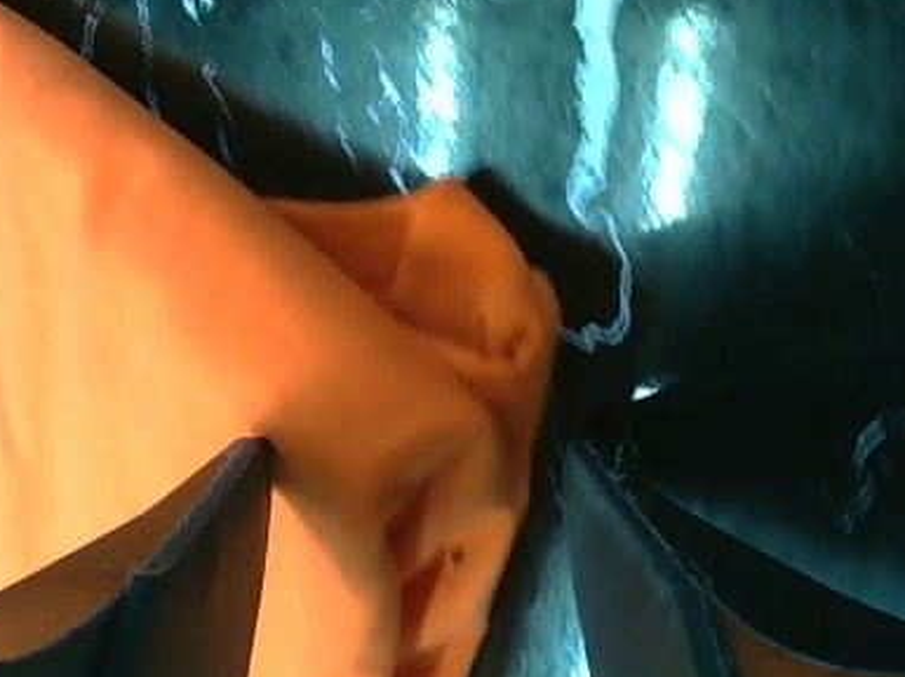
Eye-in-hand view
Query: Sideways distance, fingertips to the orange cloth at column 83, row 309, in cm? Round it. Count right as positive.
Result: -7
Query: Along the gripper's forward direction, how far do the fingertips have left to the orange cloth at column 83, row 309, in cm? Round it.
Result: 4
